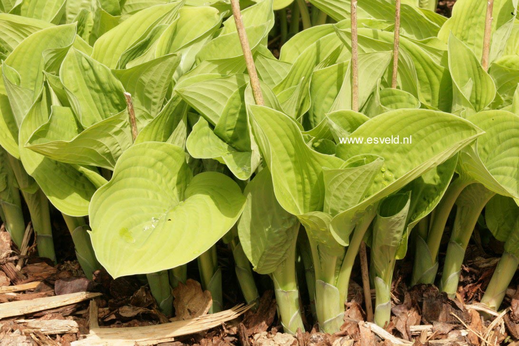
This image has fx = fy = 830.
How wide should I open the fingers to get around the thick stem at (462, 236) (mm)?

25

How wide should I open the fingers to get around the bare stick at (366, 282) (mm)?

8

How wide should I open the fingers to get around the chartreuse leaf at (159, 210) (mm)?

175

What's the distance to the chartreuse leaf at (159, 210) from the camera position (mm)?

960

